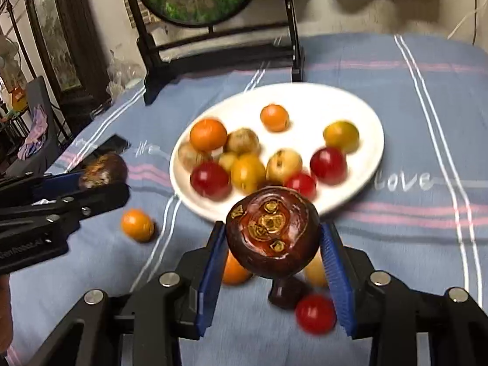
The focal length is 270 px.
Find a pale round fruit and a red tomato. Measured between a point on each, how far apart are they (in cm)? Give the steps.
Pale round fruit: at (285, 161), depth ≈ 26.6 cm
Red tomato: at (315, 313), depth ≈ 16.4 cm
Difference in the image plane ≈ 10.7 cm
Depth difference = 26.6 - 16.4 = 10.2 cm
Distance = √(difference in the image plane² + depth difference²) = √(10.7² + 10.2²) = 14.8 cm
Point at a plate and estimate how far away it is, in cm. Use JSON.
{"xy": [312, 106], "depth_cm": 37.8}
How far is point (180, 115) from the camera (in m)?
0.451
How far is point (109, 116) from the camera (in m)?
0.517
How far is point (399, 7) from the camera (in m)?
0.878
